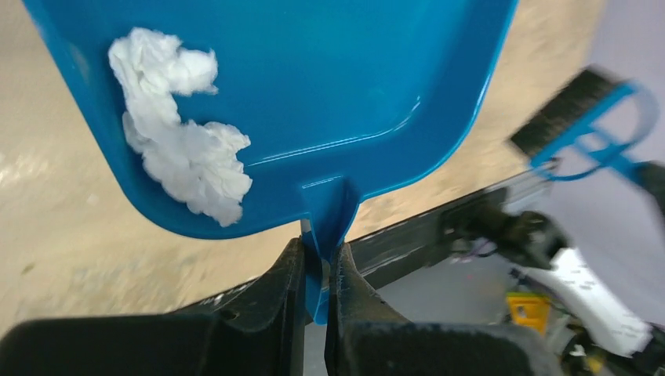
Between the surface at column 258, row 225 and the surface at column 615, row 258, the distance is 34.4 inches.
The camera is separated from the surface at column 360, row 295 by 3.4 inches.
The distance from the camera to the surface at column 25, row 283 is 10.2 inches.
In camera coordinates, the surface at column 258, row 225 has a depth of 4.1 inches.
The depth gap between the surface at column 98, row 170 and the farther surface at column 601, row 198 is 17.6 inches.
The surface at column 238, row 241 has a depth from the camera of 14.1 inches.
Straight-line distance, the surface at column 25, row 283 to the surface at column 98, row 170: 4.2 inches.
